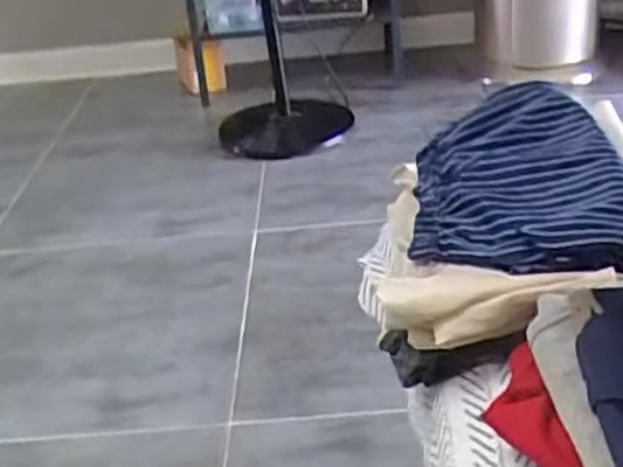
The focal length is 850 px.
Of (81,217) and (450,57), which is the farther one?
(450,57)

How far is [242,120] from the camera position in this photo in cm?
202.6

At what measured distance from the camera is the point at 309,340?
1350 millimetres

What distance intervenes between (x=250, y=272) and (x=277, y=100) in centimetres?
66.6

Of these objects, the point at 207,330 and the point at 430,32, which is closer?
the point at 207,330

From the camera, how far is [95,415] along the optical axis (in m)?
1.264

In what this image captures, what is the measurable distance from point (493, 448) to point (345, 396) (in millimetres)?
632

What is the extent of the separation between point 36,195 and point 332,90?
739 mm

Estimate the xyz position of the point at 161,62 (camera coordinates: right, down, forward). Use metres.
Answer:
(-0.409, -0.468, 2.346)

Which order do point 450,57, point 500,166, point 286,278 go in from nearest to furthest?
point 500,166
point 286,278
point 450,57

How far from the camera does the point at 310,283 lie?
1531 mm

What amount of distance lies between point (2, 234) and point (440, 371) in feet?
4.089

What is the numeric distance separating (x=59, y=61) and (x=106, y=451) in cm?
155.7

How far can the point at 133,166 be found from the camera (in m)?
1.857

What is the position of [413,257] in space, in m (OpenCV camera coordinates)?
(0.094, 0.022, 0.785)

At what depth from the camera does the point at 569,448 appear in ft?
1.800

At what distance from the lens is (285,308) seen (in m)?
1.422

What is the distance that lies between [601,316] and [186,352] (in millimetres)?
839

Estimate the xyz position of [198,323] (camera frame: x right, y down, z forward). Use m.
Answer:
(-0.179, 0.143, 1.357)

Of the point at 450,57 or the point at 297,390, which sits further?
the point at 450,57

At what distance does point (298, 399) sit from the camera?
1.260 meters

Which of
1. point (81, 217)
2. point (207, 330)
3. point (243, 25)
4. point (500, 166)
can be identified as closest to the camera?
point (500, 166)

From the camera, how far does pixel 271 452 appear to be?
1.165 meters
